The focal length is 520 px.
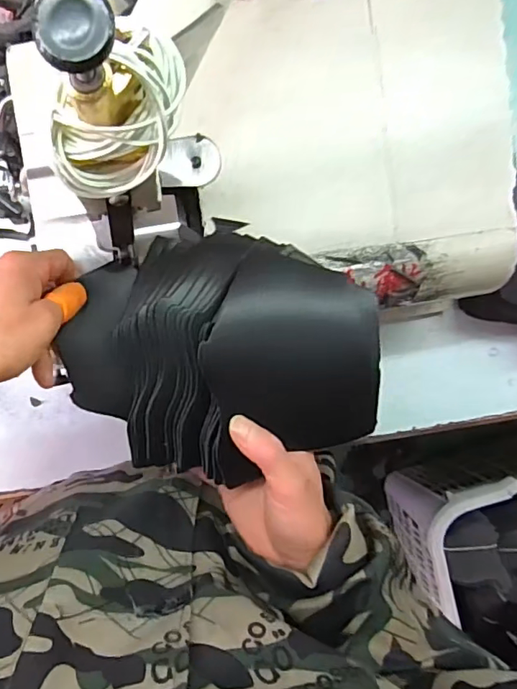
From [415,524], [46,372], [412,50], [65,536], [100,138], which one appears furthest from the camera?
[415,524]

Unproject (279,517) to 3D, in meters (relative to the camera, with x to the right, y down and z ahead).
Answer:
(0.009, 0.111, 0.333)

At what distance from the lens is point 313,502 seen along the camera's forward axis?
34.2 cm

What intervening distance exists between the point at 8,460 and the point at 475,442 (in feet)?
3.394

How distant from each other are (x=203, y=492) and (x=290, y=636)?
164 mm

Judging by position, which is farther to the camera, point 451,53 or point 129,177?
point 451,53

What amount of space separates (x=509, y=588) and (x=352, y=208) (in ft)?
3.288

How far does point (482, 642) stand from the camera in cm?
116.9

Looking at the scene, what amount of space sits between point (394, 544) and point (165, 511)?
0.155m

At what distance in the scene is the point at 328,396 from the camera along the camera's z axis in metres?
0.354

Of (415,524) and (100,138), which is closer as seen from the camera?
(100,138)

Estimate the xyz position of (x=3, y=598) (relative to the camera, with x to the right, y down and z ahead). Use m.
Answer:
(-0.143, 0.142, 0.261)

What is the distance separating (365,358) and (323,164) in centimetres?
14.1

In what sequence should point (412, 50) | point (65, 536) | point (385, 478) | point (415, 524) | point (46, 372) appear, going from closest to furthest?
point (65, 536)
point (46, 372)
point (412, 50)
point (415, 524)
point (385, 478)

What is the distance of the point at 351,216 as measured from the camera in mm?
394

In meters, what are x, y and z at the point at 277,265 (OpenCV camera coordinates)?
(0.007, -0.049, 0.345)

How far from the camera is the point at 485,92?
40.2 centimetres

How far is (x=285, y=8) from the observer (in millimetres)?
375

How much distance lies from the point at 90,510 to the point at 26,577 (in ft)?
0.223

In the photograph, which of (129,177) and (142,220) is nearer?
(129,177)

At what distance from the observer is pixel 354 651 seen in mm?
340

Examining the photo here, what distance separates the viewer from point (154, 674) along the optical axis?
8.62 inches

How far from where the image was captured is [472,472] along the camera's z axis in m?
1.240
